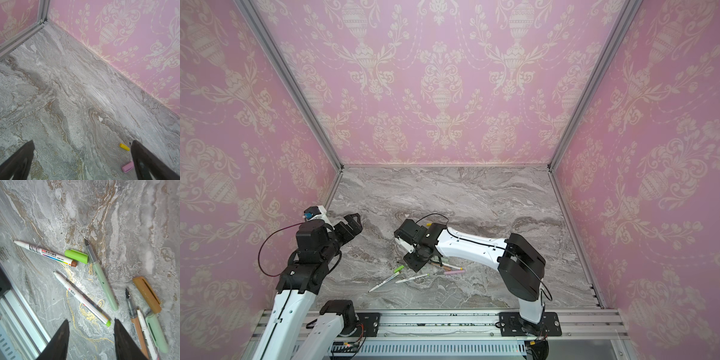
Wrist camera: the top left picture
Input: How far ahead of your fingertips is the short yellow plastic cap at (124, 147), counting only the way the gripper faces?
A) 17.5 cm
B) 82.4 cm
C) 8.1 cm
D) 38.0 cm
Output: A
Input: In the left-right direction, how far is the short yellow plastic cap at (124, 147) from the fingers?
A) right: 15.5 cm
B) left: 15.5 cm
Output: A
